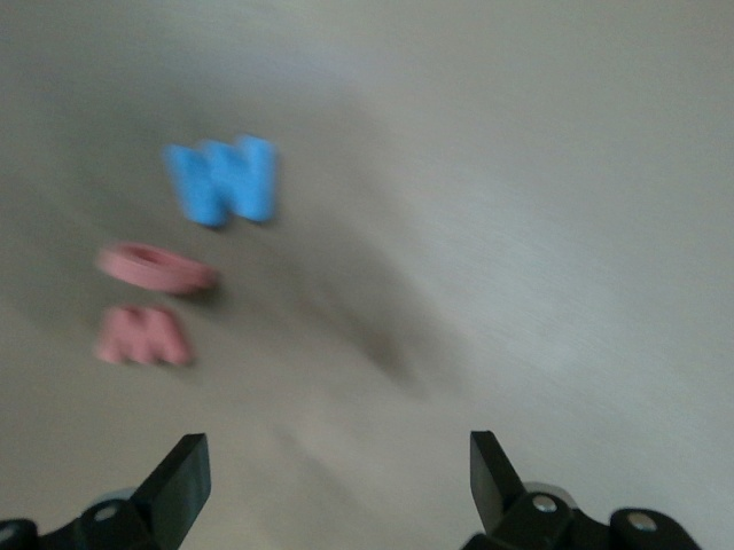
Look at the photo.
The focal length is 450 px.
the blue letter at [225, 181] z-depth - 17.8 centimeters
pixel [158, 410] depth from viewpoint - 20.2 centimeters
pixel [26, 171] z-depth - 18.3 centimeters
